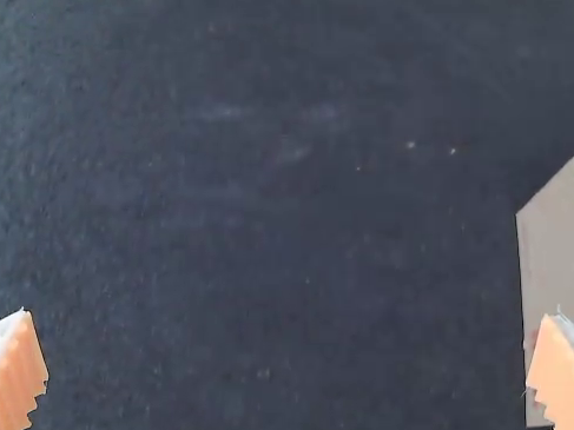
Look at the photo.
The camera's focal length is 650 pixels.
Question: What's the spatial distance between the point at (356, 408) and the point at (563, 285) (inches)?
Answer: The vector from the point at (356, 408) to the point at (563, 285) has a length of 4.9 inches.

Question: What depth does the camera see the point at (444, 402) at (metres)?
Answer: In camera coordinates, the point at (444, 402) has a depth of 0.328 metres.

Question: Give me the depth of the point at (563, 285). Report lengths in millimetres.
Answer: The point at (563, 285) sits 303 millimetres from the camera.

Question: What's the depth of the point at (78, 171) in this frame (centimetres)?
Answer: In camera coordinates, the point at (78, 171) has a depth of 36.0 centimetres.

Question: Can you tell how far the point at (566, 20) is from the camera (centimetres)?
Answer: From the viewpoint of this photo, the point at (566, 20) is 42.0 centimetres away.

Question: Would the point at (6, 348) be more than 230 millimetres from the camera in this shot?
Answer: no

